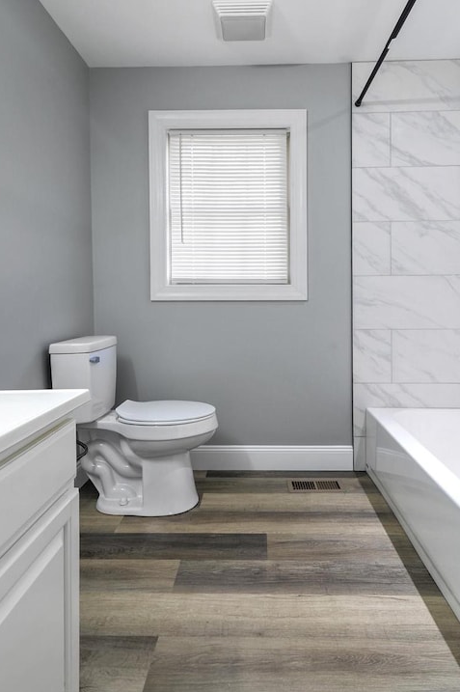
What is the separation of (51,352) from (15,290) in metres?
0.41

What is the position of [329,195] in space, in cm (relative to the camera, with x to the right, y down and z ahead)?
(57, -87, 317)

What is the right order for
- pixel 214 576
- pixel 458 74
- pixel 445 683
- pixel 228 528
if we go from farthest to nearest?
pixel 458 74, pixel 228 528, pixel 214 576, pixel 445 683

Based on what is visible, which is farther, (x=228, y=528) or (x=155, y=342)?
(x=155, y=342)

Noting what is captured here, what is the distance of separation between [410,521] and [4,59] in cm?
244

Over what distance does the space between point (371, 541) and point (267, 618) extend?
71 cm

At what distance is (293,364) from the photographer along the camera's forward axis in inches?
129

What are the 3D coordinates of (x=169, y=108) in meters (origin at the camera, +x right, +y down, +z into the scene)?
(-0.35, -1.38, 3.18)

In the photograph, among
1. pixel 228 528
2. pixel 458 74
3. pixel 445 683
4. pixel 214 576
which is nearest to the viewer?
pixel 445 683

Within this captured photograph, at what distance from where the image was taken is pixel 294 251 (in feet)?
10.5

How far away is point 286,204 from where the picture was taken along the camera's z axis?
127 inches

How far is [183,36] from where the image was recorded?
109 inches

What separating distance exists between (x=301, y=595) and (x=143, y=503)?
1.03 meters

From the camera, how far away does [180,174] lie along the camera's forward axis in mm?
3237

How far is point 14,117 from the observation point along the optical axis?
2.19 m

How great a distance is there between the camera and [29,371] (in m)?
2.43

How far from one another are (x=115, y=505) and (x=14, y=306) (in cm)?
111

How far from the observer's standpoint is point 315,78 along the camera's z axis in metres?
3.12

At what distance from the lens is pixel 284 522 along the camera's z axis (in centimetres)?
260

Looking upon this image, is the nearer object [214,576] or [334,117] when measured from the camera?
[214,576]

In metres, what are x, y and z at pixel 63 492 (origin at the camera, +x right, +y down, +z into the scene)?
(-0.37, 0.32, 1.26)

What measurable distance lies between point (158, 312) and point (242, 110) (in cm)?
126
